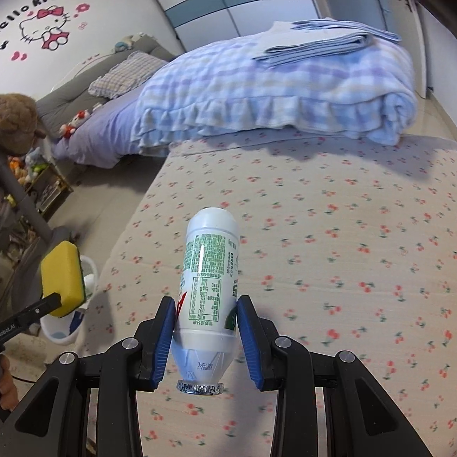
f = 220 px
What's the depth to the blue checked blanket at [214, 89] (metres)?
0.34 metres, roughly.

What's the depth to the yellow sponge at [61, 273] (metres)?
0.22 metres, roughly.

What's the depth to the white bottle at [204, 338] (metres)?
0.10 metres, roughly.

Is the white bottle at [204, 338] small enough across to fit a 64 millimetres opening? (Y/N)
Y

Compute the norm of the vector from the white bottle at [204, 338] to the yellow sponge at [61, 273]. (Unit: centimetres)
Around 22 centimetres, point to point.

